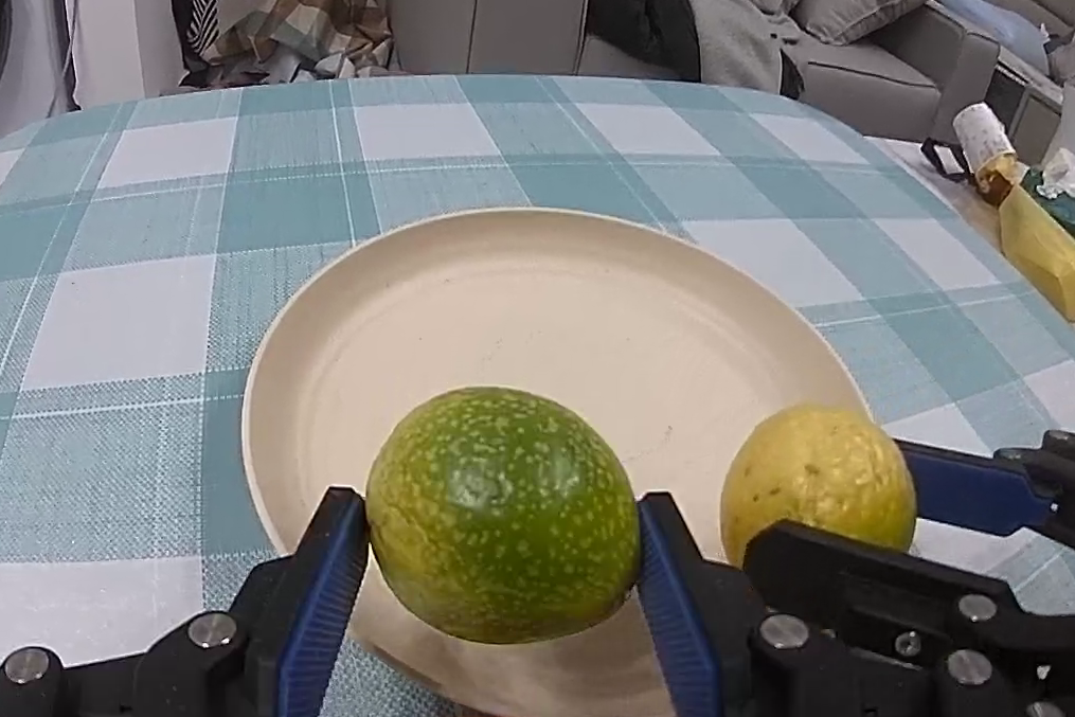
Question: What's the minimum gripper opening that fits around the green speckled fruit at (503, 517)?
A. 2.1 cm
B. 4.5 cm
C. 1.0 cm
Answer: B.

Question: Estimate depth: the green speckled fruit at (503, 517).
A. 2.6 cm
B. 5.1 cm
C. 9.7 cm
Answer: C.

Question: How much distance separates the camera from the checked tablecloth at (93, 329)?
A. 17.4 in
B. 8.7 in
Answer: B.

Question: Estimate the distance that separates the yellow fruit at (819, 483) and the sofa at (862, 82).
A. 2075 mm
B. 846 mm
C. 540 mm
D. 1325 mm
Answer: D.

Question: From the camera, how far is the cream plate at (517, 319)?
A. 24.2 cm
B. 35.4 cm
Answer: A.

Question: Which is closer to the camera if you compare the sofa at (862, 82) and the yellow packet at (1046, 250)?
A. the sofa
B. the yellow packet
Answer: B.

